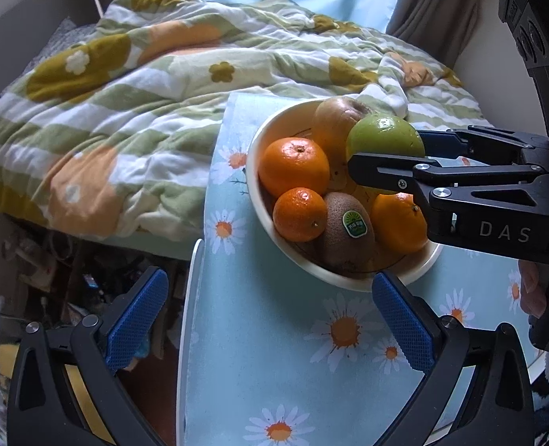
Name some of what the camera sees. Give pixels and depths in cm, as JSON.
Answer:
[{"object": "light blue tablecloth", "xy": [272, 357], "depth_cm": 16.3}, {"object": "fuzzy kiwi", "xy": [348, 236], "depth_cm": 16.3}, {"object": "small mandarin", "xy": [300, 215], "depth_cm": 15.0}]

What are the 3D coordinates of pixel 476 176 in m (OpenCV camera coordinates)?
(0.084, -0.017, 0.074)

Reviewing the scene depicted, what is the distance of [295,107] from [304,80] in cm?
45.0

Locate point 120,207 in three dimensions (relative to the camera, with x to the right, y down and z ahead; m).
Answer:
(-0.300, -0.024, 0.408)

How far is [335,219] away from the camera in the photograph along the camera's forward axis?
16.9cm

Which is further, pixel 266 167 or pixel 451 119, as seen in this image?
pixel 451 119

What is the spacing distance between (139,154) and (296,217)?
16.68 inches

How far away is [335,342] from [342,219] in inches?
3.84

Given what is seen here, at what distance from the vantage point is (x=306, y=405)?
14.9 centimetres

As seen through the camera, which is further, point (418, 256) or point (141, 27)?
point (141, 27)

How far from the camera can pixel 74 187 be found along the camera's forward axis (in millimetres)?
384

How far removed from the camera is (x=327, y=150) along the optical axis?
199 millimetres

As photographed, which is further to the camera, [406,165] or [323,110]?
[323,110]

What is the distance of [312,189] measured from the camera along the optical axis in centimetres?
17.8

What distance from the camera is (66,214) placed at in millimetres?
382

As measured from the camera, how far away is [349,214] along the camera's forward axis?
0.555 feet

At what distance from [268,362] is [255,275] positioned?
7.0 centimetres

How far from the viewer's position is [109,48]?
413 millimetres
